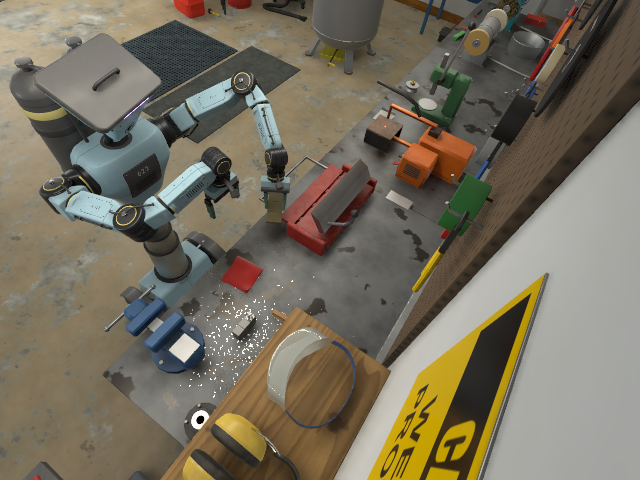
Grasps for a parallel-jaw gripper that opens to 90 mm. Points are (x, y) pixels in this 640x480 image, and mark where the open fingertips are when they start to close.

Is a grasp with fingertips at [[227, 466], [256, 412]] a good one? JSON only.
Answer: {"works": true}

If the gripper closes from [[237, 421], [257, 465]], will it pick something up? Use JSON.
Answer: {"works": false, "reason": "finger_hits_object"}

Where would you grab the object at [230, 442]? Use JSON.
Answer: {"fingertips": [[226, 458], [254, 417]]}

